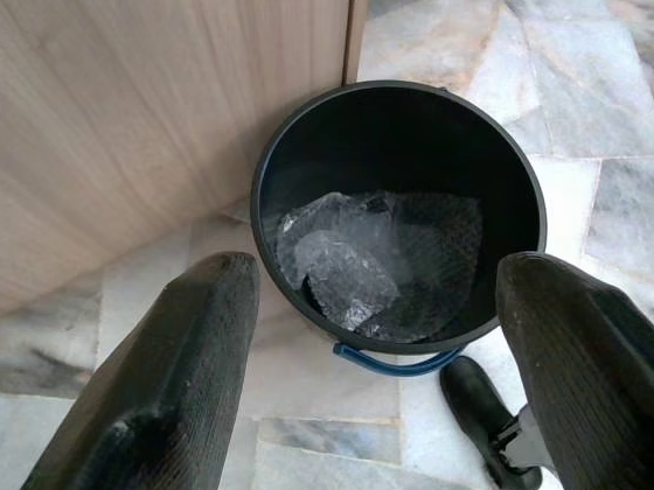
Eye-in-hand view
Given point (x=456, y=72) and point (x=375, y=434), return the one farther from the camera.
The more distant is point (x=456, y=72).
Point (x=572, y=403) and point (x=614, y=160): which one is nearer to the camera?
Point (x=572, y=403), by the look of it.
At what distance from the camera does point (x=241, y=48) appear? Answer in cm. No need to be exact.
About 40 cm.
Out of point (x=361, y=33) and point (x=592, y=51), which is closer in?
That's point (x=361, y=33).
